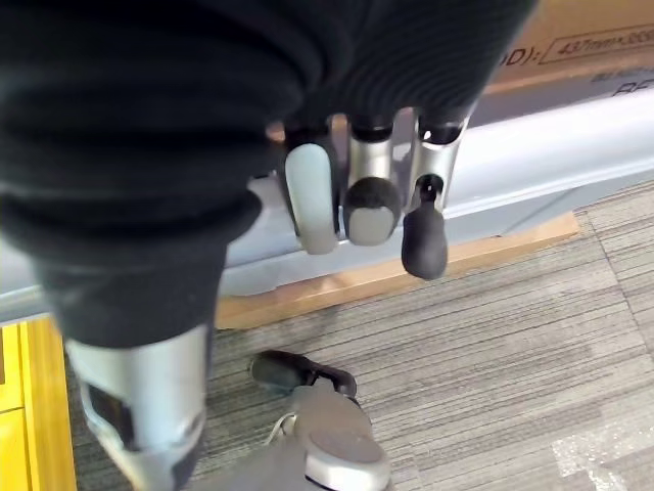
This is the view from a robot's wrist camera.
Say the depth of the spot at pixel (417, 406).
In this image, the depth of the spot at pixel (417, 406) is roughly 615 millimetres.
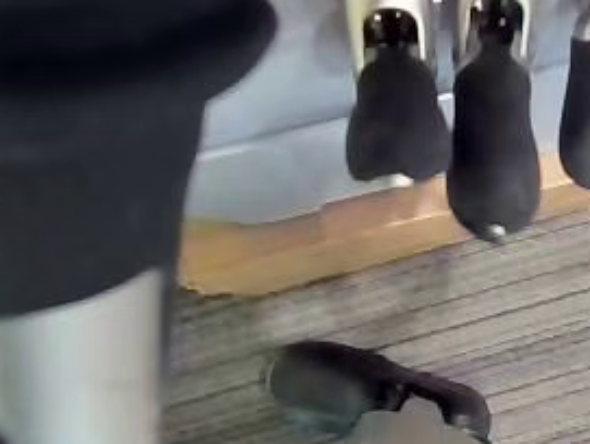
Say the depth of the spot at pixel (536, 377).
In this image, the depth of the spot at pixel (536, 377) is roughly 632 millimetres.
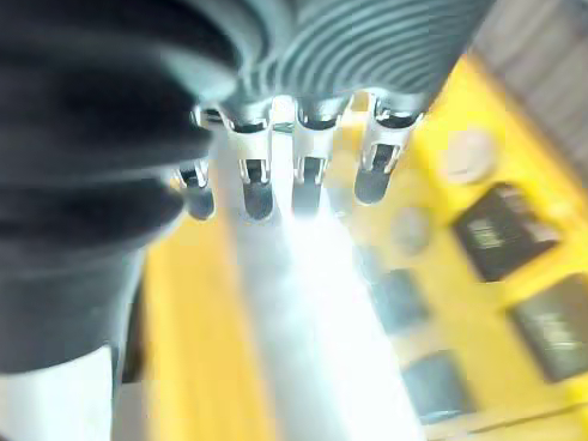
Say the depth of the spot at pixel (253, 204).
In this image, the depth of the spot at pixel (253, 204) is roughly 187 millimetres.
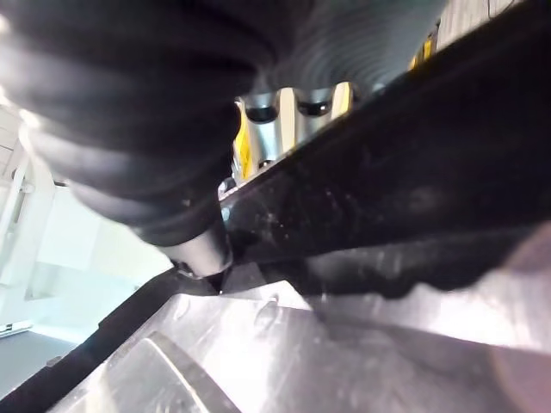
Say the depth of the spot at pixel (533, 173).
In this image, the depth of the spot at pixel (533, 173) is roughly 67 millimetres.
